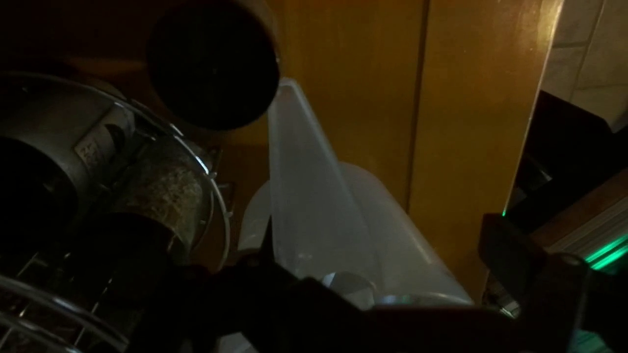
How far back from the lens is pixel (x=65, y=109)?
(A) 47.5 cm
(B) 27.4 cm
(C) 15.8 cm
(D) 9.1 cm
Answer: (C)
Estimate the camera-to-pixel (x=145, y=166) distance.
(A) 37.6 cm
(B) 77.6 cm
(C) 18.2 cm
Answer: (C)
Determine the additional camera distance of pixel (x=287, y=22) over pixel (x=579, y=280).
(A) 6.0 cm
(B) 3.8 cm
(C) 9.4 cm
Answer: (C)
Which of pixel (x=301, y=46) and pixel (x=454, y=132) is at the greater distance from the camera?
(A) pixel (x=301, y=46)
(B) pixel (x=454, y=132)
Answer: (B)
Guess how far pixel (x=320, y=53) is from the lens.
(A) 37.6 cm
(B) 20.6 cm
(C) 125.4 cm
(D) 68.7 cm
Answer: (B)
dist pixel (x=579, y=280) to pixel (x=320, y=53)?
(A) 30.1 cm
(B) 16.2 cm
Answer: (B)
